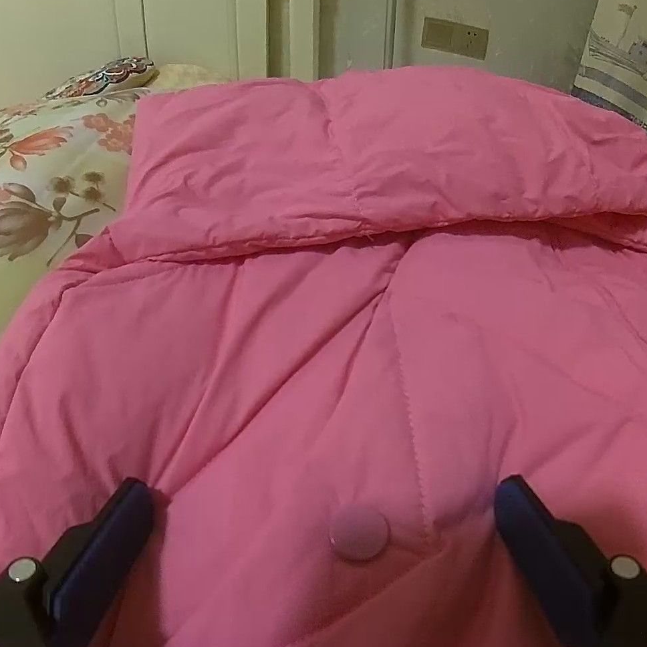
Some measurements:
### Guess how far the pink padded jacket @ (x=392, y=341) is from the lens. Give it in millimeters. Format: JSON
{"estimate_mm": 132}

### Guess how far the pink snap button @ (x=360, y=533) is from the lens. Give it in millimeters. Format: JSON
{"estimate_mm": 91}

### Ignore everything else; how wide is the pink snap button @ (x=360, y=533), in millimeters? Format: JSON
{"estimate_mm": 14}

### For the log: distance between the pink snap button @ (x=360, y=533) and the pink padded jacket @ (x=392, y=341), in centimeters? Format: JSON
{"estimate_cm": 6.4}

